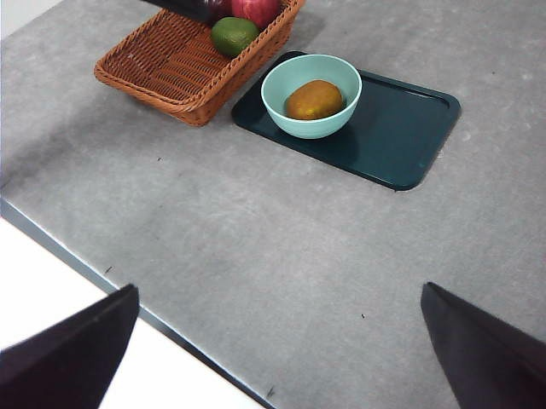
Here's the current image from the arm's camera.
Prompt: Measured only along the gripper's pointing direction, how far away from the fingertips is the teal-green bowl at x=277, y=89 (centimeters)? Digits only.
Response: 40.8

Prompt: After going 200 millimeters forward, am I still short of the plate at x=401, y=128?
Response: Yep.

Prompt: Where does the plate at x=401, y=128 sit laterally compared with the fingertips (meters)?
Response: right 0.150

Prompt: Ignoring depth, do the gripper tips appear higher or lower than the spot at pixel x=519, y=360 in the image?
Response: Higher.

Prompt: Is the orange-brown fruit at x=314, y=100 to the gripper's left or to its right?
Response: right

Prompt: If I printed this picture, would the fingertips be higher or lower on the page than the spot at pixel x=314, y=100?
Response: Lower.

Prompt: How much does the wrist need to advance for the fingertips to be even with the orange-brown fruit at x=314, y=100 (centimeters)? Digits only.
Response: 37.2

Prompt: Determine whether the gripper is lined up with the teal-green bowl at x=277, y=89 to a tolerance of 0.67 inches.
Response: Nope.

